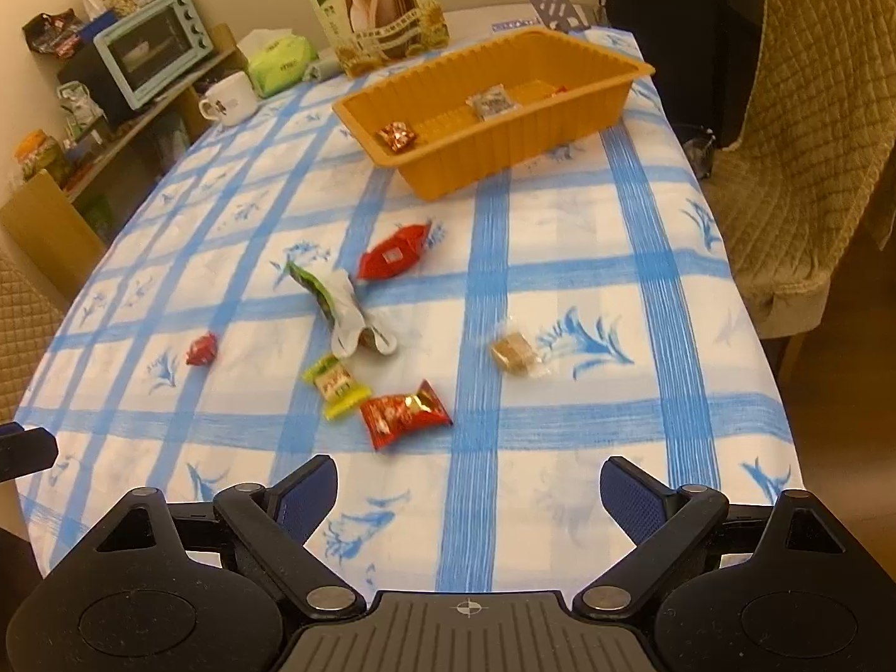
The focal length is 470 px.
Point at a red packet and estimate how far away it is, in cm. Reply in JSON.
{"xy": [392, 252], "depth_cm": 34.1}
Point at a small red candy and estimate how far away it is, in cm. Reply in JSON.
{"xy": [201, 349], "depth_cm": 34.2}
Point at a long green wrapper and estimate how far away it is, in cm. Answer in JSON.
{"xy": [338, 307], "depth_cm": 31.2}
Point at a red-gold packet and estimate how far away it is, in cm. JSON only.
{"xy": [406, 413], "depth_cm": 26.3}
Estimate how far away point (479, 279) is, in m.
0.336
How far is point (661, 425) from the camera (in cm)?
24.0
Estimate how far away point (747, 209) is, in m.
0.764
